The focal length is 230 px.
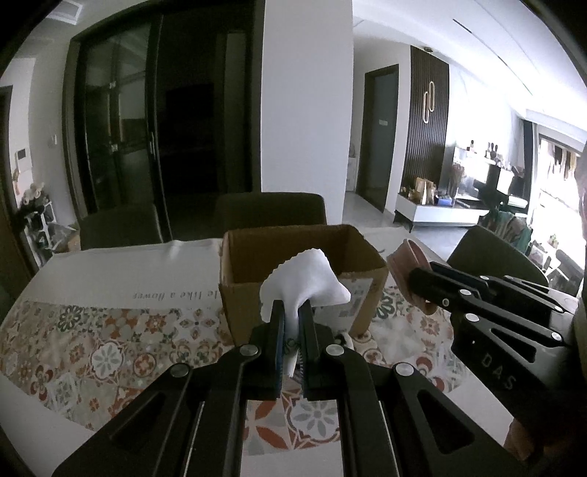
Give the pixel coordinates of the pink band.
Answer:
(405, 259)

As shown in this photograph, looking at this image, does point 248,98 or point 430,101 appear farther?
point 430,101

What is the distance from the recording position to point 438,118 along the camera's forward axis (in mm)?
2022

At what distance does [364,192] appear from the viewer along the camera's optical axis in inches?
138.94

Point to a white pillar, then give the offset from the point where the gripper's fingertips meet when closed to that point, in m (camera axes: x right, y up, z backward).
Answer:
(306, 110), offset (0.097, 0.910, -1.098)

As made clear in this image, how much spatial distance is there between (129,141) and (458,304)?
1831mm

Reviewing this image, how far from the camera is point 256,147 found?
130.1 cm

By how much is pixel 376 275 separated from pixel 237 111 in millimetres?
1447

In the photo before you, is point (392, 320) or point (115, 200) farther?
point (115, 200)

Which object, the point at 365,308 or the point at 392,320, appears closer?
the point at 365,308

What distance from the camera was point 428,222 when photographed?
7.515ft

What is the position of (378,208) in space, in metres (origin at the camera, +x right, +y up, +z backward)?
(1.294, 0.614, -3.139)

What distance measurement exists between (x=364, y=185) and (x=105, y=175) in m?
3.52

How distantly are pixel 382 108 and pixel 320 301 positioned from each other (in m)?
3.50

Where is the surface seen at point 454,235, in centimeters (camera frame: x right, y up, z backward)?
(215.6, 18.2, -239.9)

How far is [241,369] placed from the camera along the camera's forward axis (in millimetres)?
64

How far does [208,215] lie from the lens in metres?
1.64

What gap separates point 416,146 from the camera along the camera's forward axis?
2.22 m

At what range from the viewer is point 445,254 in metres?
2.02

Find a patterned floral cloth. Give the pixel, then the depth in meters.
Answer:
[110,344], 0.308 meters

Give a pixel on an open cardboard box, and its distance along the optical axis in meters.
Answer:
[253,257], 0.413 meters
